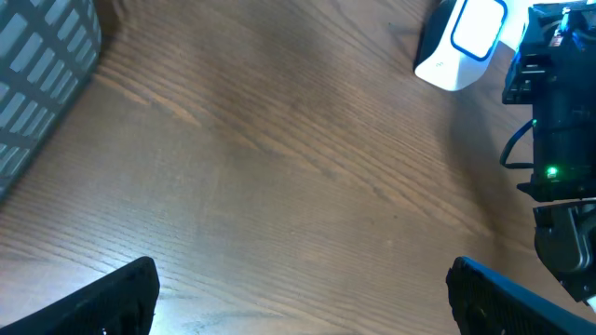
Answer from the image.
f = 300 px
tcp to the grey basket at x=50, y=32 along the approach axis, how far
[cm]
14.9 centimeters
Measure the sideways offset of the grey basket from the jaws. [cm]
left 16.6 centimeters
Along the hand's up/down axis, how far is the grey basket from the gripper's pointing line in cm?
up 6.6 centimeters
